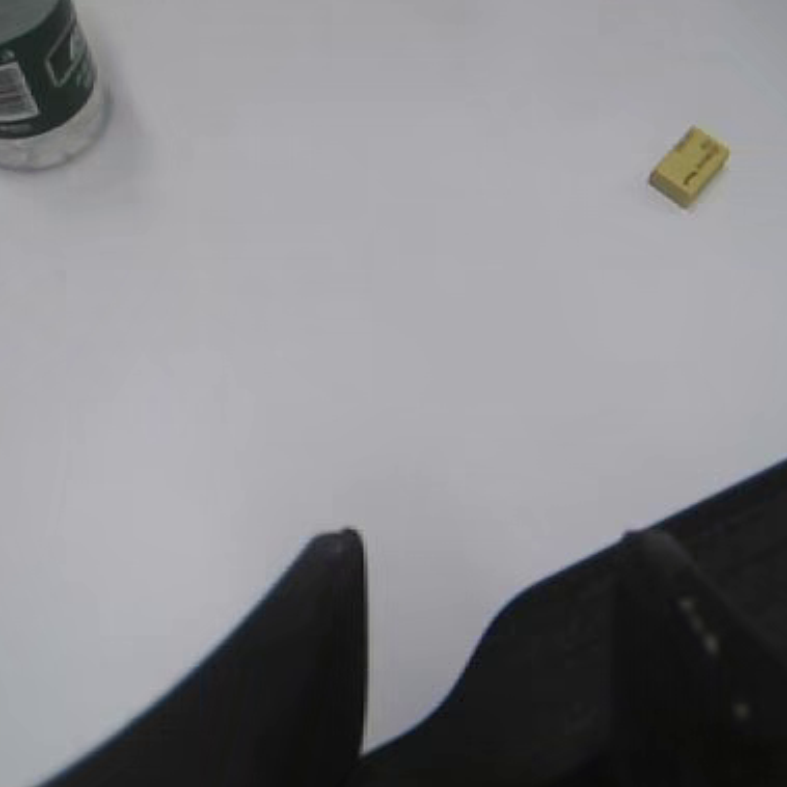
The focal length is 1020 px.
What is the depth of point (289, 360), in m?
0.401
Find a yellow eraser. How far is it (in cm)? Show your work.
Pixel: (698, 156)
Edges: (666, 194), (713, 139)
Size in pixels = sqrt((713 - 666)^2 + (194 - 139)^2) = 72 px
Physical size ≈ 3.4 cm
Depth = focal length * physical size / size in pixels = 1020 * 3.4 / 72 = 48.2 cm
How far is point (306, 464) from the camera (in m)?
0.383
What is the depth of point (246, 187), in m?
0.434
